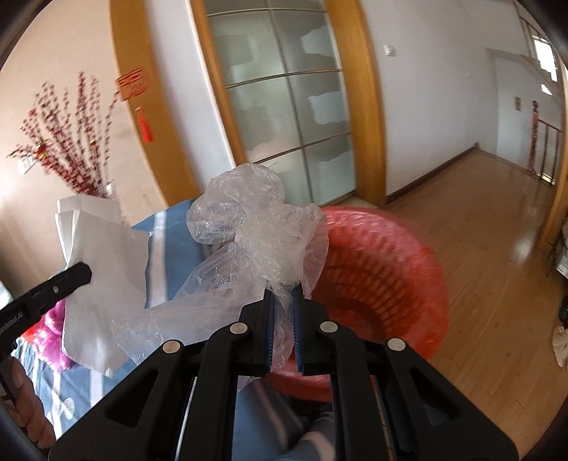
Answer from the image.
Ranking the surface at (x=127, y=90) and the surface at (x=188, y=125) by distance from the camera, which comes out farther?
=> the surface at (x=188, y=125)
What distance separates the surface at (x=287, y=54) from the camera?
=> approx. 103.9 centimetres
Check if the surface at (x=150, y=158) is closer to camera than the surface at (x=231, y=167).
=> yes
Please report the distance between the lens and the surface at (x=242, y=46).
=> approx. 90.9 centimetres
